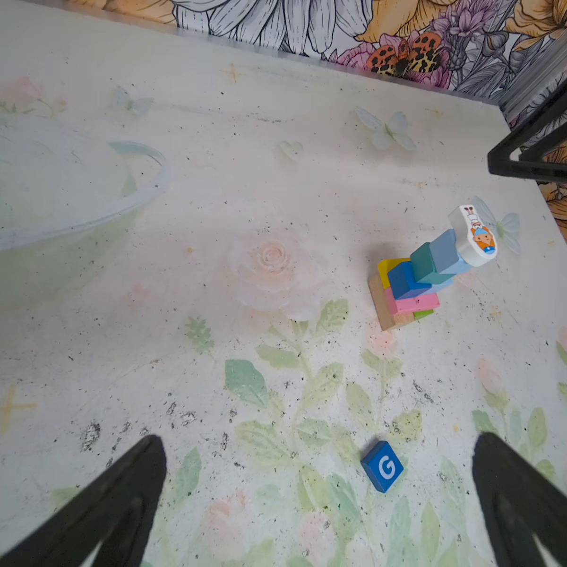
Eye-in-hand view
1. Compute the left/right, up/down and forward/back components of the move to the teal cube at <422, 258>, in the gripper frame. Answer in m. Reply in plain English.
In the gripper frame, the offset from the fingertips to the teal cube at <422, 258> is 0.104 m right, 0.042 m down and 0.226 m forward.
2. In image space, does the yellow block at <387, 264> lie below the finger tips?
No.
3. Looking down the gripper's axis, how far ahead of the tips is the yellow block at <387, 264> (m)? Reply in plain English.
Roughly 0.266 m ahead of the tips.
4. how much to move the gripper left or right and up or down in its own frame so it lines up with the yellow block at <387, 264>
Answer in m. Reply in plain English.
The sideways and vertical offset from the gripper's axis to the yellow block at <387, 264> is 0.079 m right and 0.067 m down.
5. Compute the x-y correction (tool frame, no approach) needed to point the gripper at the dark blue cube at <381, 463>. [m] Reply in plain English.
Translate 0.060 m right and 0.202 m down.
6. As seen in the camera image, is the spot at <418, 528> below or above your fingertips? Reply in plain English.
The spot at <418, 528> appears below the fingertips in the camera image.
